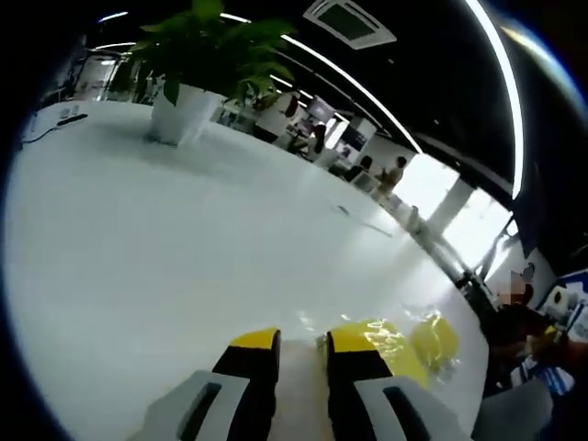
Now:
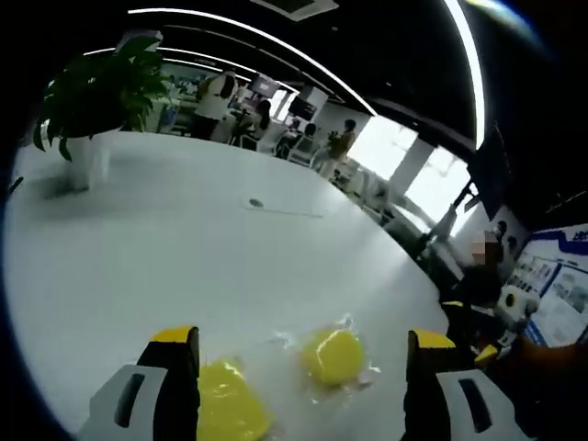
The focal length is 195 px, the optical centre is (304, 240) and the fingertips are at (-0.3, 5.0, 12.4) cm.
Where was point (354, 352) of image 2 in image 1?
[453, 335]
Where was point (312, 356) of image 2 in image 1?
[428, 332]
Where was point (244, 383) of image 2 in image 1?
[405, 341]
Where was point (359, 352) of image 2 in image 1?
[455, 336]
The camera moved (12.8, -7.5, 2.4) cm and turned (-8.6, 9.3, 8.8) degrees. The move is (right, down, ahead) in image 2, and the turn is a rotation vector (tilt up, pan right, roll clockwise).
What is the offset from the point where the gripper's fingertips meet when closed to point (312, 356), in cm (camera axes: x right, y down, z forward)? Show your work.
Same point in image 1: (428, 332)
Lens distortion: too large to triangulate
Depth by eye ≈ 20.1 cm
Right of the camera ≈ 1.0 cm
Down from the camera ≈ 13.6 cm
From the fingertips = (right, down, depth) − fingertips = (1.0, 13.6, 20.1) − (-0.3, 5.0, 12.4) = (1.3, 8.6, 7.7) cm
Between the fingers? no
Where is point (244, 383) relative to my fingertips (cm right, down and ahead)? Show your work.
Same point in image 1: (405, 341)
Lens distortion: too large to triangulate
Depth by eye ≈ 13.6 cm
Right of the camera ≈ -5.4 cm
Down from the camera ≈ 13.0 cm
From the fingertips = (right, down, depth) − fingertips = (-5.4, 13.0, 13.6) − (-0.3, 5.0, 12.4) = (-5.1, 8.0, 1.2) cm
Between the fingers? no
